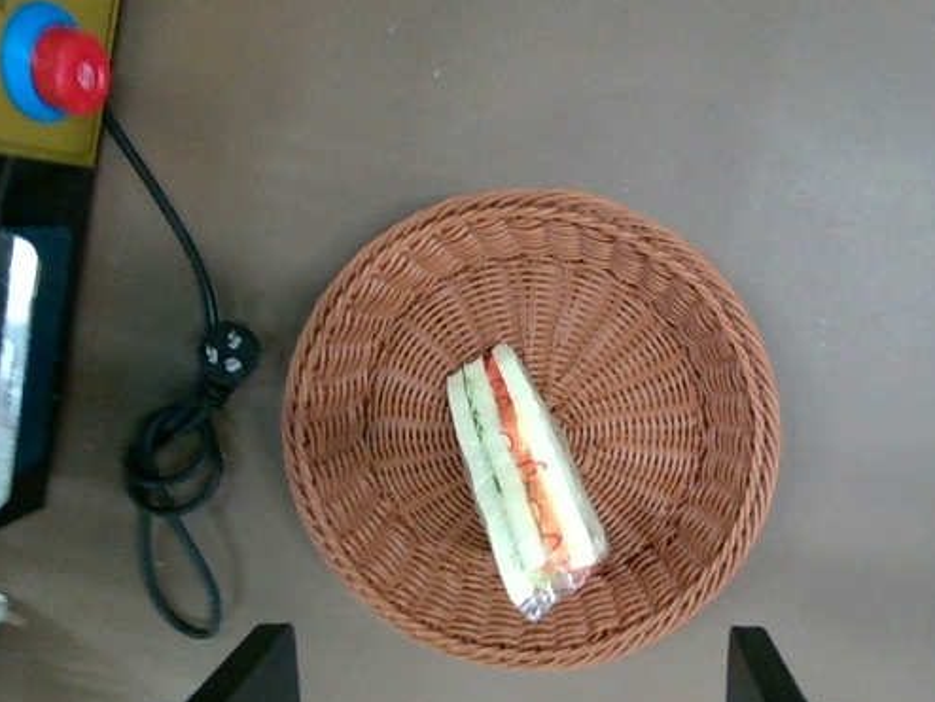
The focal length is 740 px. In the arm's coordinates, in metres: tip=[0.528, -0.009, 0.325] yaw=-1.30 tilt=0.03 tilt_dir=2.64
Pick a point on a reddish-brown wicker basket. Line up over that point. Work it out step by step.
Reddish-brown wicker basket: pixel (636, 343)
Spot straight below the gripper: (560, 395)
Gap right in the picture ≈ 0.047 m
Gap up in the picture ≈ 0.032 m
Picture right, in the arm's axes = (cos(yaw), sin(yaw)) = (cos(-1.30), sin(-1.30)) = (0.267, -0.964)
Picture up, in the arm's axes = (-sin(yaw), cos(yaw)) = (0.964, 0.267)
Move = gap right × picture right + gap up × picture up = 0.047 × (0.267, -0.964) + 0.032 × (0.964, 0.267) = (0.043, -0.037) m
Target = tip + move = (0.528, -0.009) + (0.043, -0.037) = (0.571, -0.046) m
Distance to move = √(0.043² + (-0.037)²) = 0.057 m
Lined up already (within 0.02 m)? 0.057 ≥ 0.02, so no
